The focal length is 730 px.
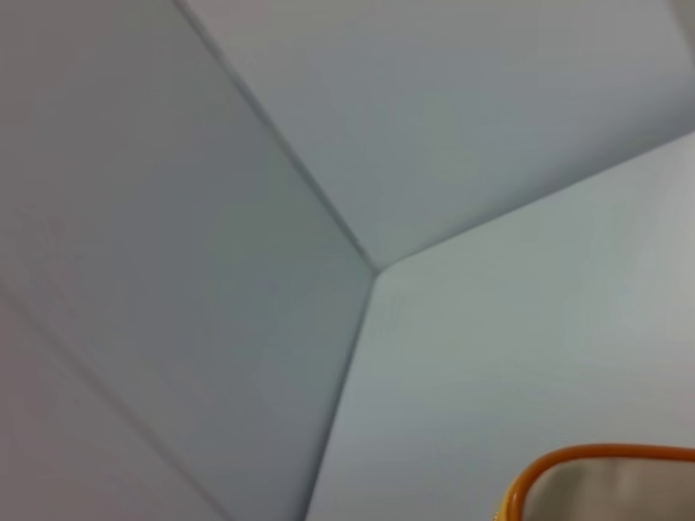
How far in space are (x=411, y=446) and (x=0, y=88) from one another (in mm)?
403

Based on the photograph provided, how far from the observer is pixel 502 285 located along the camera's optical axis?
0.697 m

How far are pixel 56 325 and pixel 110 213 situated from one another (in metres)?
0.112

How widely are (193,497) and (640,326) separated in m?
0.343

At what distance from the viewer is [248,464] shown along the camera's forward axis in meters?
0.576

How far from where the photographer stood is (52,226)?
0.505 meters

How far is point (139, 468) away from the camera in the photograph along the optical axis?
48.7 centimetres

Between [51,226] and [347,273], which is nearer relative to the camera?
[51,226]

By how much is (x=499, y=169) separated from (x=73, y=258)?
0.468m

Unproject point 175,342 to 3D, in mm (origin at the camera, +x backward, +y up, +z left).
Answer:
(-561, -63, 131)

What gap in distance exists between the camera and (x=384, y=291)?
831 mm

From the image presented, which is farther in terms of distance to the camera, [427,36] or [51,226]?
[427,36]

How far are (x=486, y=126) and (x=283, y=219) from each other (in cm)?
23.5

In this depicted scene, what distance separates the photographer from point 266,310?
675mm

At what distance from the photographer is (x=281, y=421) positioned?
24.82 inches

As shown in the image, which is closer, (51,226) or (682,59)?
(51,226)

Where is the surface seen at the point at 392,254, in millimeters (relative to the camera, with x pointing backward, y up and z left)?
(-873, 7, -53)

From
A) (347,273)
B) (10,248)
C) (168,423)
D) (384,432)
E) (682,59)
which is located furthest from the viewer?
(347,273)

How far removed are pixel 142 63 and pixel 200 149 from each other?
0.295 feet

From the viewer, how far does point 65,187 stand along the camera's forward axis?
53.0 centimetres

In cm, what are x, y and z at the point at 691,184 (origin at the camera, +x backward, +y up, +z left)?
(-65.0, 6.6, -29.9)

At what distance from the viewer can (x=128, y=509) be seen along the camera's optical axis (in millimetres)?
469

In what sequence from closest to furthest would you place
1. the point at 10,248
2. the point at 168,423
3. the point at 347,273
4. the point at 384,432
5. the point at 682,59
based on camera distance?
the point at 10,248 < the point at 168,423 < the point at 384,432 < the point at 682,59 < the point at 347,273
